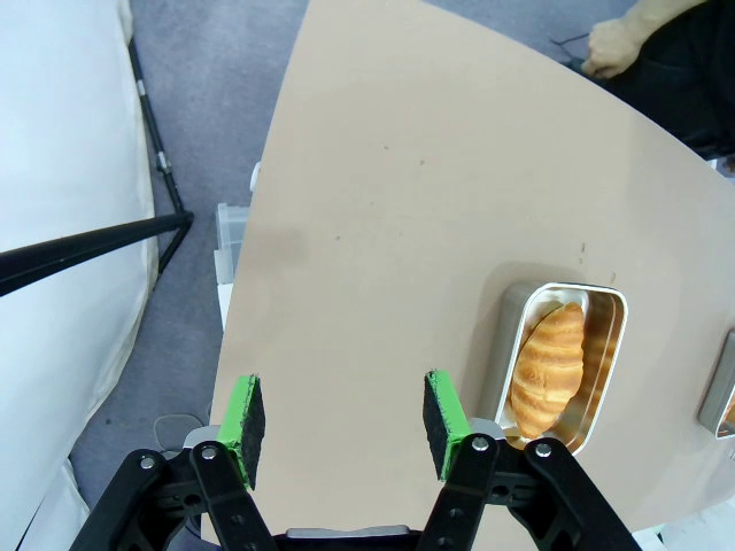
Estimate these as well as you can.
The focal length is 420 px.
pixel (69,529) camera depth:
1.20 m.
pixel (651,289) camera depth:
0.42 m.
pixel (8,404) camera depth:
0.64 m.
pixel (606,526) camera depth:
0.07 m.
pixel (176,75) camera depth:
1.24 m.
